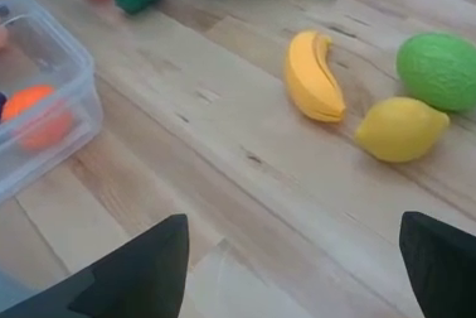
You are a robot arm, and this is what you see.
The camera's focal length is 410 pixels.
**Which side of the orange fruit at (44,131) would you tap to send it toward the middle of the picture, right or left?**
left

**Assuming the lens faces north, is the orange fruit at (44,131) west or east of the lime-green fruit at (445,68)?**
west

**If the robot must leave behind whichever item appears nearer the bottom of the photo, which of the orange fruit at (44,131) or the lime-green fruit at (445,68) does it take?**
the lime-green fruit

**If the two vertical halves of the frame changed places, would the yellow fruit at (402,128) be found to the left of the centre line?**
yes

